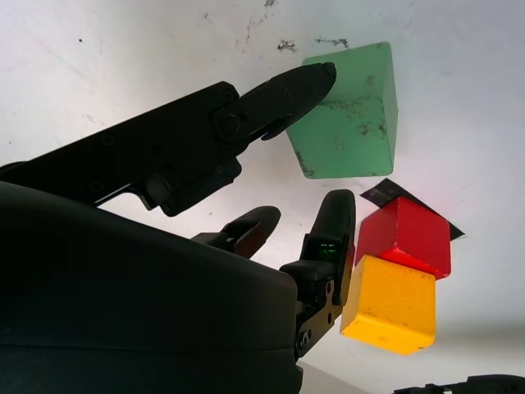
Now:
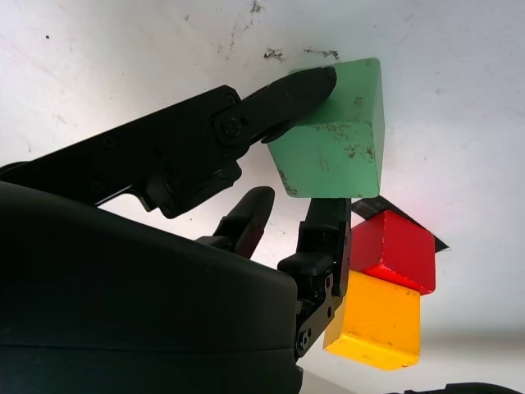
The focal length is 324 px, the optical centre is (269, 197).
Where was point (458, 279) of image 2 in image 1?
[476, 268]
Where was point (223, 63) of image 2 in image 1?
[240, 56]
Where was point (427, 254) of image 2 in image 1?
[442, 240]
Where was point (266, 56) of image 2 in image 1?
[279, 47]
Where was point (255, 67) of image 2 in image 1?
[269, 59]
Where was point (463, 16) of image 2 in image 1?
out of view
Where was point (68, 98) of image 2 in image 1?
[97, 97]
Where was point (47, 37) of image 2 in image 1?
[80, 40]
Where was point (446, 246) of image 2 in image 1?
[462, 233]
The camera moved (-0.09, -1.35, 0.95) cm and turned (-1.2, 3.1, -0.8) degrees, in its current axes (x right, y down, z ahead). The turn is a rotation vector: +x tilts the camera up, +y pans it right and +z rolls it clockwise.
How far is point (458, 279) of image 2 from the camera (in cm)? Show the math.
In image 1: (476, 268)
Lens distortion: small
With the camera's turn undone = (476, 268) rotated by (1.2, -3.1, 0.8) degrees = (450, 261)
Parallax in y = 261 - 279 = -18 px
Pixels from centre = 261 - 197 = 64 px
Depth = (focal length * move down - pixels from centre * move ahead) / parallax = (324 * (-1.35) - 64 * 0.95) / (-18) = (-437.4 - 60.8) / (-18) = -498.2 / (-18) = 27.7 cm
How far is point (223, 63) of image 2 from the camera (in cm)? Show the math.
In image 1: (240, 56)
Lens distortion: small
With the camera's turn undone = (240, 56) rotated by (1.2, -3.1, 0.8) degrees = (224, 46)
Parallax in y = 46 - 63 = -17 px
Pixels from centre = 46 - 197 = -151 px
Depth = (focal length * move down - pixels from centre * move ahead) / parallax = (324 * (-1.35) - (-151) * 0.95) / (-17) = (-437.4 - (-143.45)) / (-17) = -293.95 / (-17) = 17.3 cm
